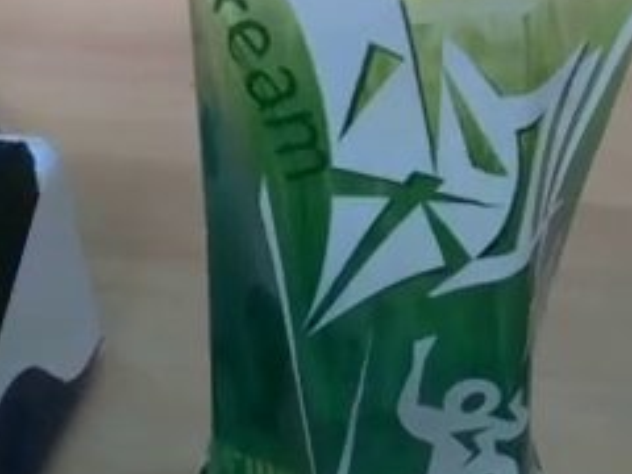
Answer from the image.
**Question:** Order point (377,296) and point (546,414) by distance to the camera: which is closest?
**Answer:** point (377,296)

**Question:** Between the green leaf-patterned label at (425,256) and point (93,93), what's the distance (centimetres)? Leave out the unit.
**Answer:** 29.9

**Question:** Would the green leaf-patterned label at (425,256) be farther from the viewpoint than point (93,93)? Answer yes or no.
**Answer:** no

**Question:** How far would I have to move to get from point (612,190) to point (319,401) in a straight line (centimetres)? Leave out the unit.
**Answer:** 22.3

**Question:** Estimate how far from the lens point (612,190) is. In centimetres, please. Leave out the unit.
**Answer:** 31.6

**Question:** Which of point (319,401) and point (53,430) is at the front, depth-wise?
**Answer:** point (319,401)

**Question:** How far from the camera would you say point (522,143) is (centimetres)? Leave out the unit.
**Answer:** 9.9

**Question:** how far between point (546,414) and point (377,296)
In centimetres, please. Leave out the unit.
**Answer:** 13.9

